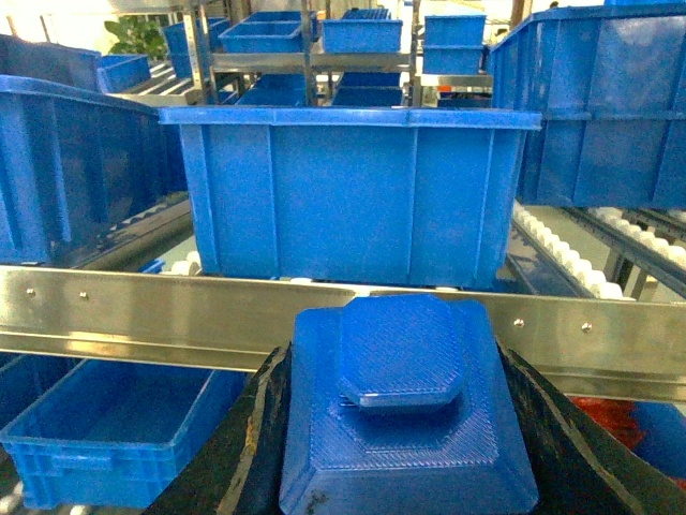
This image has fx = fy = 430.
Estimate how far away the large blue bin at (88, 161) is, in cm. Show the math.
Actual size ≈ 17.2 cm
Edges: (88, 92), (88, 245)
Size in the image = 245 - 92 = 153 px
Distance from the camera = focal length * actual size / size in the image = 430 * 17.2 / 153 = 48.3 cm
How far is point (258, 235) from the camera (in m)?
0.437
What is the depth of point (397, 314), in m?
0.079
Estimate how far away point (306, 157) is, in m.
0.399
